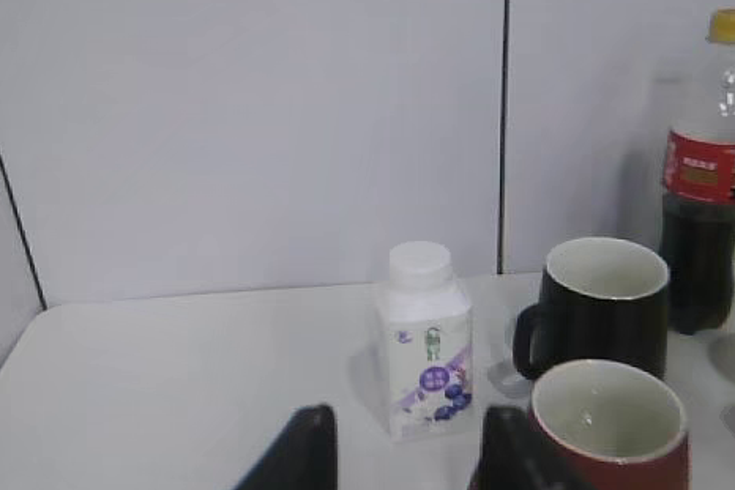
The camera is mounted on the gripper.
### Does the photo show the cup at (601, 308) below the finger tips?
No.

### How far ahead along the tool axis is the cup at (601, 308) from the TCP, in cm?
35 centimetres.

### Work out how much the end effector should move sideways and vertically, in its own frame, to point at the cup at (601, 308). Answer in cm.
Right by 13 centimetres, down by 14 centimetres.

